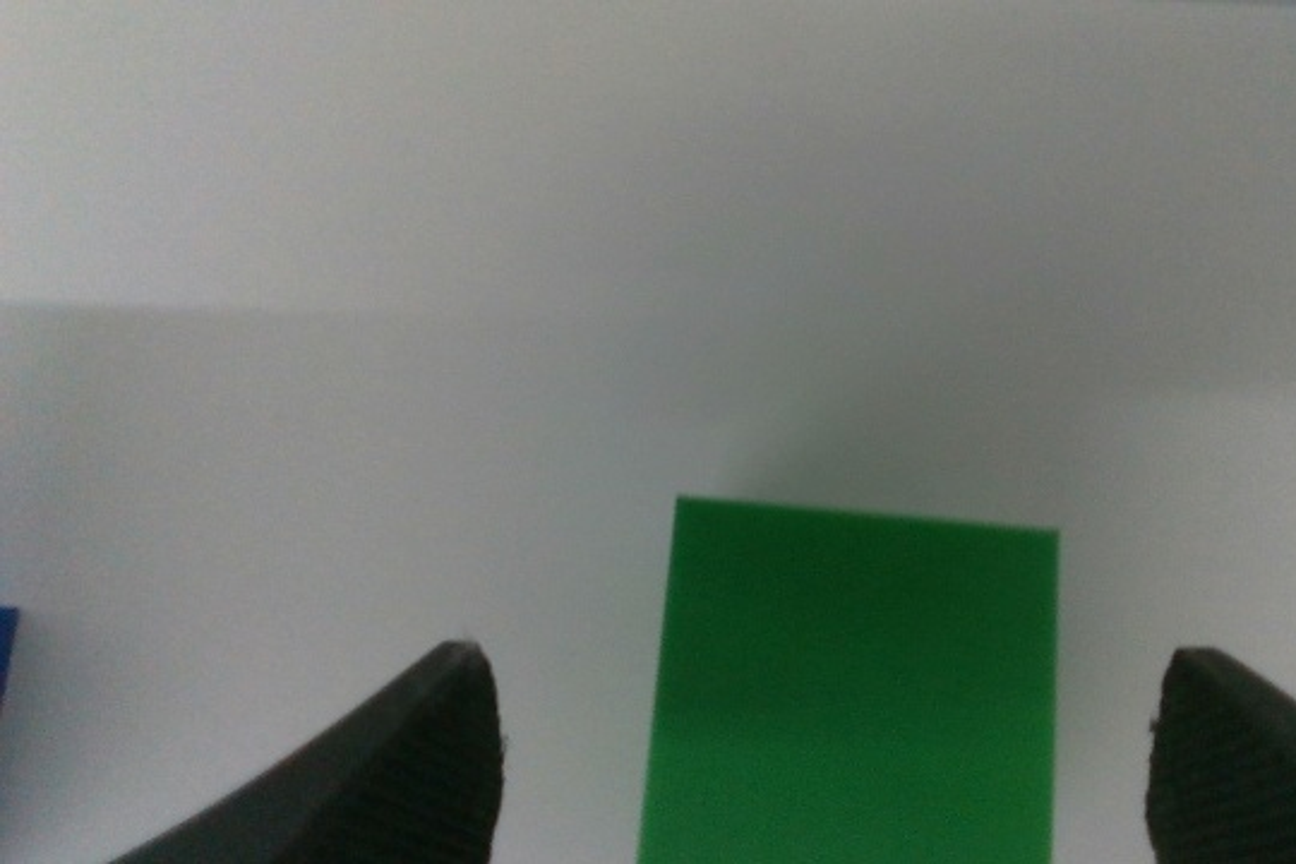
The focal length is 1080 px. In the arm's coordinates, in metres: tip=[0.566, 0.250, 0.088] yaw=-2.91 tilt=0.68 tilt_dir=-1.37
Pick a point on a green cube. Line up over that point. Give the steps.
Green cube: at (855, 721)
Spot straight below the gripper: (809, 740)
Gap right in the picture ≈ 0.006 m
Gap up in the picture ≈ 0.003 m
Picture right, in the arm's axes = (cos(yaw), sin(yaw)) = (cos(-2.91), sin(-2.91)) = (-0.973, -0.230)
Picture up, in the arm's axes = (-sin(yaw), cos(yaw)) = (0.230, -0.973)
Move = gap right × picture right + gap up × picture up = 0.006 × (-0.973, -0.230) + 0.003 × (0.230, -0.973) = (-0.005, -0.004) m
Target = tip + move = (0.566, 0.250) + (-0.005, -0.004) = (0.561, 0.246) m
Length of the move = √((-0.005)² + (-0.004)²) = 0.006 m
Already lined up (within 0.02 m)? 0.006 < 0.02, so yes
